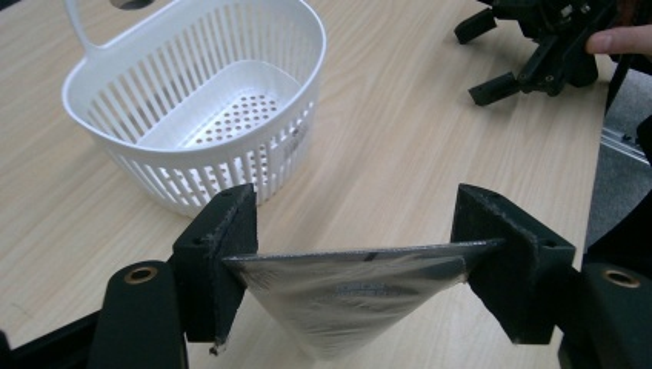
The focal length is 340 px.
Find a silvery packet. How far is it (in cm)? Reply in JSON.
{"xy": [349, 295], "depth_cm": 7.8}
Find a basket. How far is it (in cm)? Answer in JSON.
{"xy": [196, 99], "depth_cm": 27.7}
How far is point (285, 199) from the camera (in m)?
0.268
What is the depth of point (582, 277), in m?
0.064
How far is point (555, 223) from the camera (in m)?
0.279
